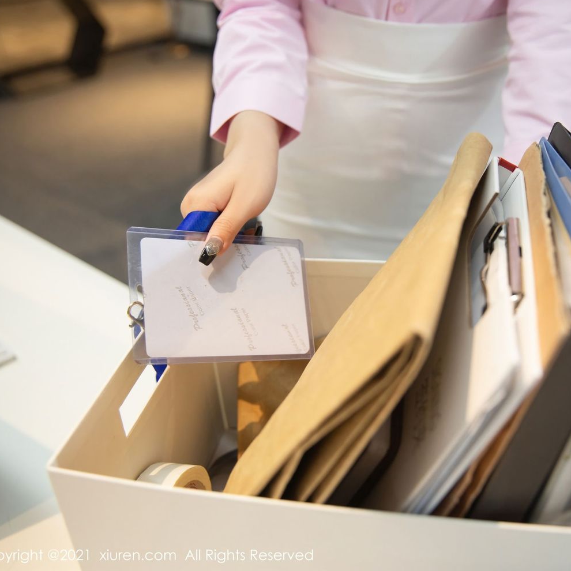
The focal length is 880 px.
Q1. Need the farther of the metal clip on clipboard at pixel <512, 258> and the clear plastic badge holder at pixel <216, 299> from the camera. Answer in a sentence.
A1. Depth comparison of the metal clip on clipboard at pixel <512, 258> and the clear plastic badge holder at pixel <216, 299>: the farther is the clear plastic badge holder.

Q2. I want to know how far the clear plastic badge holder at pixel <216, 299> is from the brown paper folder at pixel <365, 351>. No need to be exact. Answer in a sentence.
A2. Going straight from the clear plastic badge holder at pixel <216, 299> to the brown paper folder at pixel <365, 351> covers 20 cm.

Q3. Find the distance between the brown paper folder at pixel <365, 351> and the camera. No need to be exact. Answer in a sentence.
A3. The depth of the brown paper folder at pixel <365, 351> is 48 cm.

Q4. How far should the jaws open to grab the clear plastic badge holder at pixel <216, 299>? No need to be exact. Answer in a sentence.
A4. The clear plastic badge holder at pixel <216, 299> measures 9 cm across.

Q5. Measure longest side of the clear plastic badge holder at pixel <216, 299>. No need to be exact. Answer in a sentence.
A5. The longest side of the clear plastic badge holder at pixel <216, 299> is approximately 13 cm.

